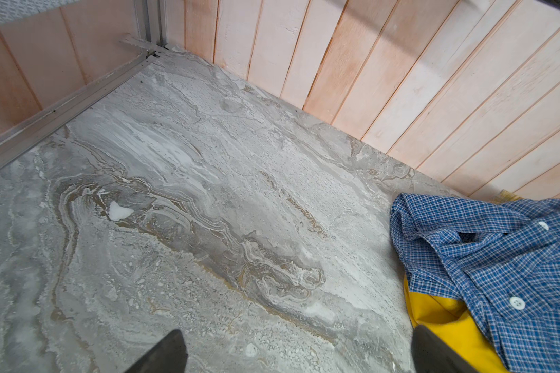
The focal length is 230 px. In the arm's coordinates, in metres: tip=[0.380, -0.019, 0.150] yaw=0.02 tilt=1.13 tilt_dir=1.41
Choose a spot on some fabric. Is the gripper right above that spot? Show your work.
Fabric: pixel (443, 314)
Spot straight below the gripper: (240, 366)
Offset right in the image ≈ 0.221 m
Offset up in the image ≈ 0.047 m
Image right, in the arm's axes = (cos(yaw), sin(yaw)) = (cos(0.02), sin(0.02)) = (1.000, 0.020)
Image up, in the arm's axes = (-sin(yaw), cos(yaw)) = (-0.020, 1.000)
Move = offset right × image right + offset up × image up = 0.221 × (1.000, 0.020) + 0.047 × (-0.020, 1.000) = (0.220, 0.051) m
New position = tip + move = (0.380, -0.019) + (0.220, 0.051) = (0.600, 0.032) m
Length of the move = √(0.220² + 0.051²) = 0.226 m
Lined up (within 0.02 m)? 0.226 ≥ 0.02, so no
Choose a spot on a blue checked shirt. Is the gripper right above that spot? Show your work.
Blue checked shirt: pixel (534, 261)
Spot straight below the gripper: (240, 366)
Offset right in the image ≈ 0.306 m
Offset up in the image ≈ 0.091 m
Image right, in the arm's axes = (cos(yaw), sin(yaw)) = (cos(0.02), sin(0.02)) = (1.000, 0.020)
Image up, in the arm's axes = (-sin(yaw), cos(yaw)) = (-0.020, 1.000)
Move = offset right × image right + offset up × image up = 0.306 × (1.000, 0.020) + 0.091 × (-0.020, 1.000) = (0.304, 0.097) m
New position = tip + move = (0.380, -0.019) + (0.304, 0.097) = (0.684, 0.078) m
Length of the move = √(0.304² + 0.097²) = 0.319 m
Lined up (within 0.02 m)? 0.319 ≥ 0.02, so no
